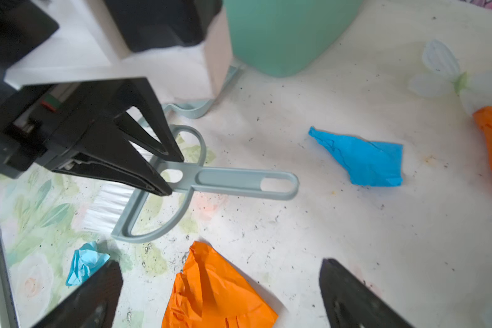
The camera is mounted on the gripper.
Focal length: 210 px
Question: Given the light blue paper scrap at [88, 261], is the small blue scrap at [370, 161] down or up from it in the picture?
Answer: up

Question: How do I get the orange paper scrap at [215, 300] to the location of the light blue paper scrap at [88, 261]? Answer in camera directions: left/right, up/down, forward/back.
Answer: 15.8 centimeters left, 1.6 centimeters up and 4.4 centimeters forward

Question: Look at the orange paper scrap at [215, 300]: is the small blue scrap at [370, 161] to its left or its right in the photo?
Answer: right

